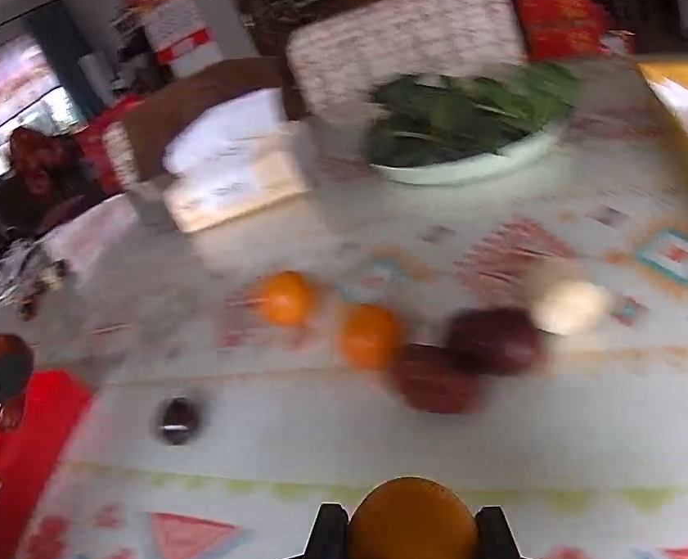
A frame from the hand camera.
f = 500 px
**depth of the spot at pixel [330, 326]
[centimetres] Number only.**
30.0

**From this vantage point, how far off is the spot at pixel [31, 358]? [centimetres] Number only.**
21.5

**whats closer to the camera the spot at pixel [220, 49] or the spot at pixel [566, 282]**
spot at pixel [566, 282]

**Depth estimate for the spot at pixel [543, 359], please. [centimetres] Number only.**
21.7

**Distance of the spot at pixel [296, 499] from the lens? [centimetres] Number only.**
20.9

